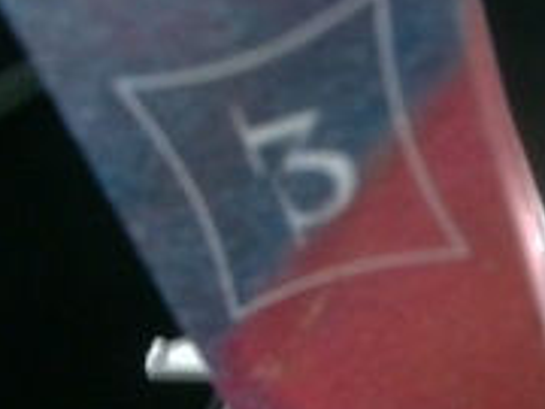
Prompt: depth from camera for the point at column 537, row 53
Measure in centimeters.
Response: 133.7

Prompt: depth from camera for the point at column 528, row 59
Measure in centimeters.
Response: 133.5

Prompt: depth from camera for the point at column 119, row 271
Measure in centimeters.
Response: 118.7

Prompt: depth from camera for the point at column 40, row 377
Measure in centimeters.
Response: 116.7

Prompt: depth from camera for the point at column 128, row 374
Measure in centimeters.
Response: 119.7

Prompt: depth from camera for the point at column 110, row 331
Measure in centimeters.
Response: 118.8

